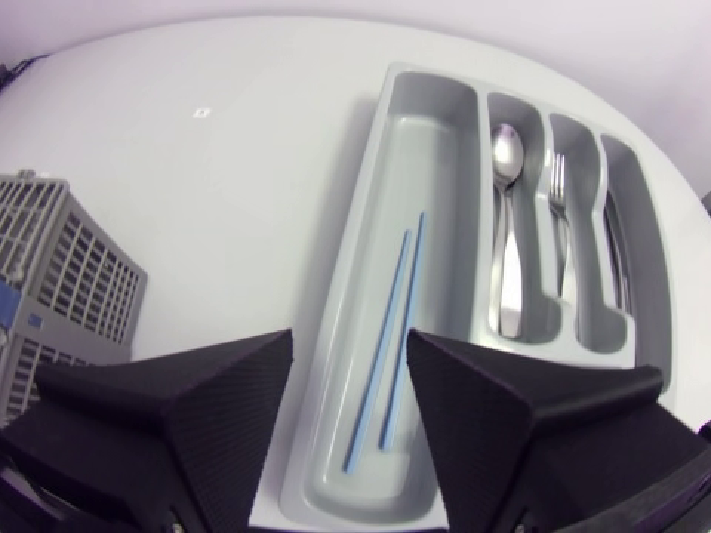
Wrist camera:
As for the spot at pixel [569, 388] and the fork at pixel [556, 208], the farther away is the fork at pixel [556, 208].
The z-distance from the camera to the spot at pixel [440, 163] is 29 cm.
The range from the camera to the spoon at pixel [507, 222] is 26 cm.
From where the picture was taken, the spot at pixel [154, 203] is about 26 cm away.
